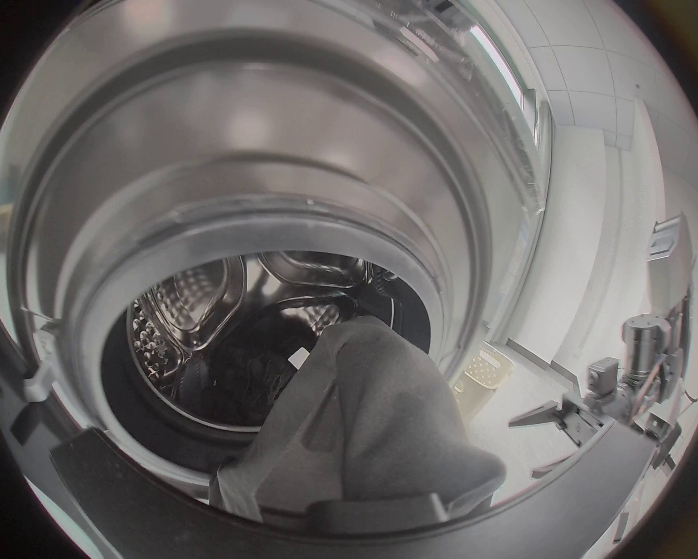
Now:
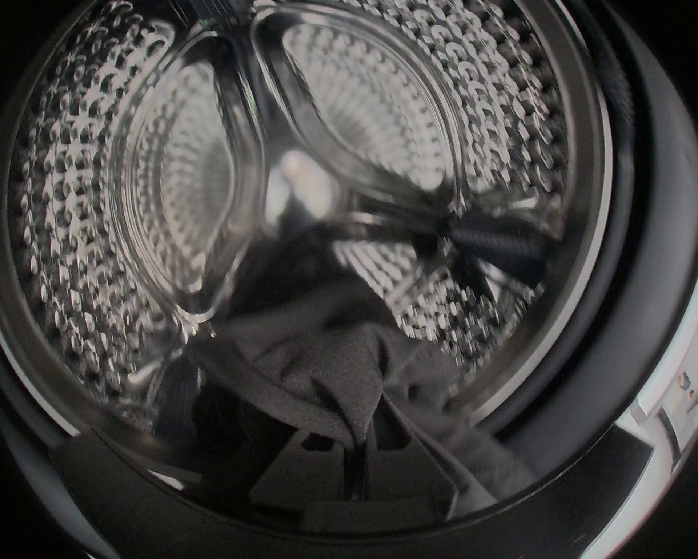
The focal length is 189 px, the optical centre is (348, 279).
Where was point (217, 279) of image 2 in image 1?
[213, 329]
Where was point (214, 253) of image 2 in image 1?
[209, 315]
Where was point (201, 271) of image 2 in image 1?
[202, 323]
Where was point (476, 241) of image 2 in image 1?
[365, 308]
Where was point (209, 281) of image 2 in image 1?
[208, 329]
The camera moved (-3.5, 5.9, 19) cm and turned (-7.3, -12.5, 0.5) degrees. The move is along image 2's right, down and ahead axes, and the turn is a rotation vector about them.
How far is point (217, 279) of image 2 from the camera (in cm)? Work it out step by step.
Same point in image 1: (213, 329)
Lens distortion: too large to triangulate
Estimated depth ~ 21.2 cm
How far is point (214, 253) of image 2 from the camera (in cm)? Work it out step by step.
Same point in image 1: (209, 315)
Lens distortion: too large to triangulate
Estimated depth ~ 19.9 cm
